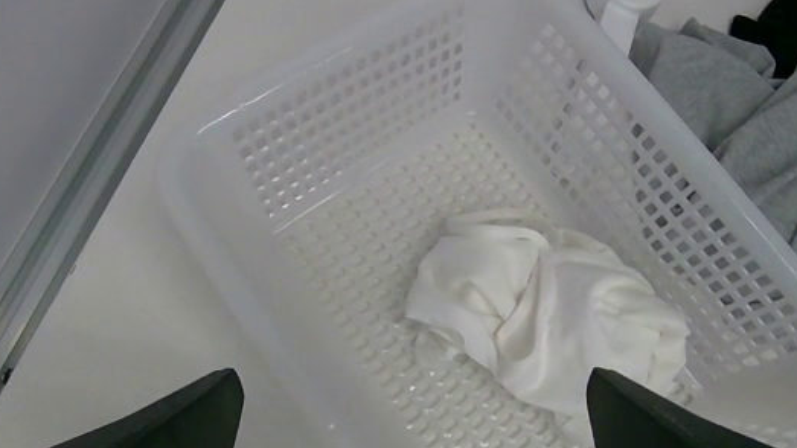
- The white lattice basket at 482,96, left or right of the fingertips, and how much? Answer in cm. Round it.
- right by 5 centimeters
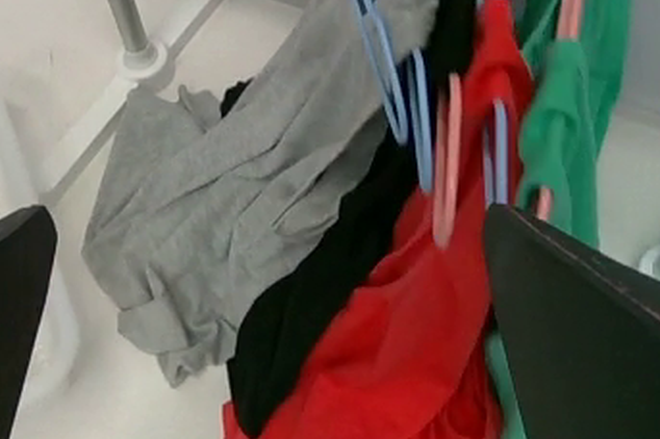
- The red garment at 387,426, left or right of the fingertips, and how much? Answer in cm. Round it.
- right by 8 centimeters
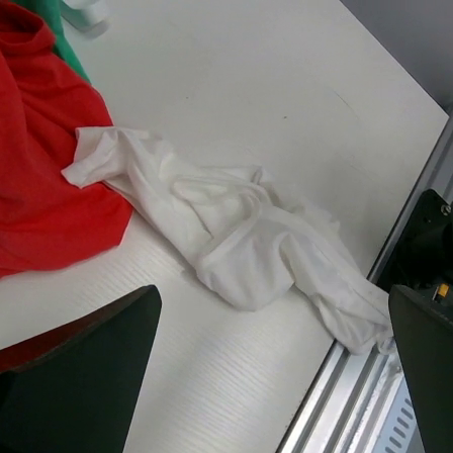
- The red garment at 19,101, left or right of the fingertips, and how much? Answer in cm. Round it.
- left by 18 centimeters
